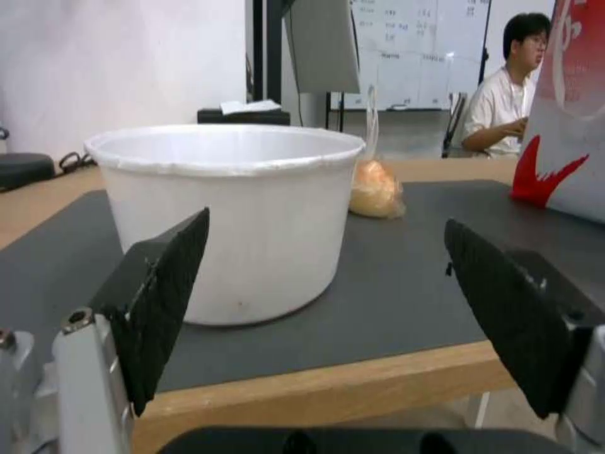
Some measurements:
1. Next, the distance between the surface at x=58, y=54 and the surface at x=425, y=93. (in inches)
117.4
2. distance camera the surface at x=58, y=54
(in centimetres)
67.6
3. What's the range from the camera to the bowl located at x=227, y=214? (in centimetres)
20.5
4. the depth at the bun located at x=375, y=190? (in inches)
16.8
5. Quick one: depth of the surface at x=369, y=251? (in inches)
14.1
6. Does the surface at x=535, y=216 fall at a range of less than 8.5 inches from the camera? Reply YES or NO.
NO
